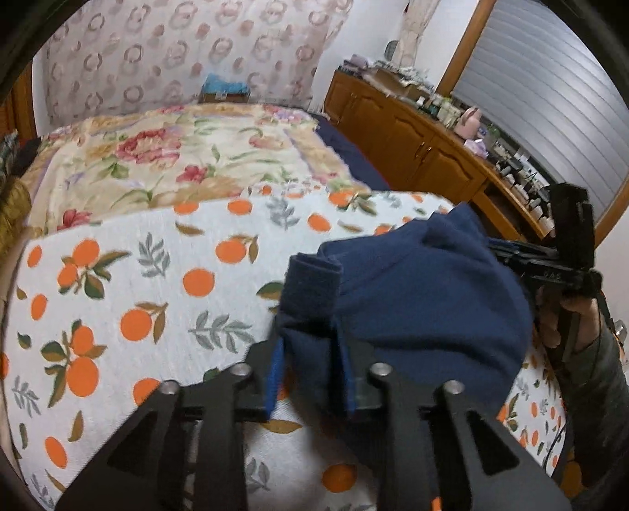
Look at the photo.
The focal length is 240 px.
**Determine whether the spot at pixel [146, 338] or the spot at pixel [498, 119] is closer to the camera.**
Pretty sure it's the spot at pixel [146, 338].

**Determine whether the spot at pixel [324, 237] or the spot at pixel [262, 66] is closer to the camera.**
Pretty sure it's the spot at pixel [324, 237].

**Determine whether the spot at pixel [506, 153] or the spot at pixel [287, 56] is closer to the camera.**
Pretty sure it's the spot at pixel [506, 153].

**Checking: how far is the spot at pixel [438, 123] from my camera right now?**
About 118.3 cm.

